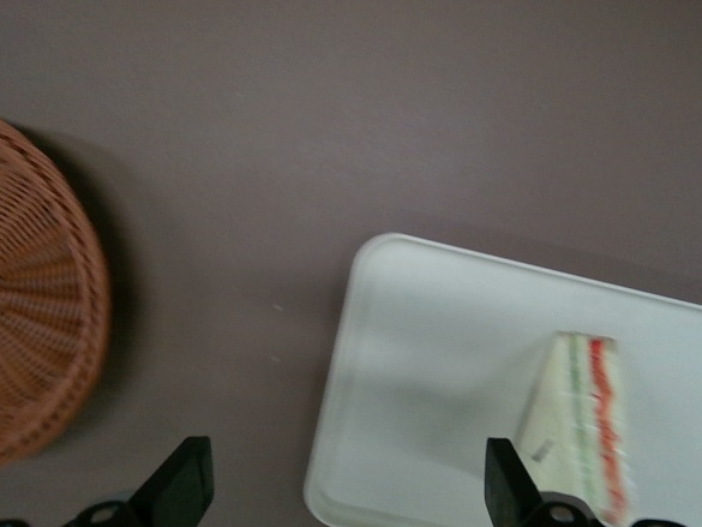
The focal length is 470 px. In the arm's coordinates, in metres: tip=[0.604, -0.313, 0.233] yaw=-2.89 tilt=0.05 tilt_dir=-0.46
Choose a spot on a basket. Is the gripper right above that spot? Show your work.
Basket: pixel (54, 285)
Spot straight below the gripper: (381, 320)
Gap right in the picture: about -0.268 m
Gap up in the picture: about 0.033 m
Picture right, in the arm's axes = (cos(yaw), sin(yaw)) = (cos(-2.89), sin(-2.89)) = (-0.969, -0.249)
Picture up, in the arm's axes = (-sin(yaw), cos(yaw)) = (0.249, -0.969)
Move = gap right * picture right + gap up * picture up = -0.268 * (-0.969, -0.249) + 0.033 * (0.249, -0.969) = (0.268, 0.035) m
Target = tip + move = (0.604, -0.313) + (0.268, 0.035) = (0.872, -0.278) m
Length of the move = sqrt(0.268^2 + 0.035^2) = 0.270 m
Lined up (within 0.02 m)? 0.270 >= 0.02, so no
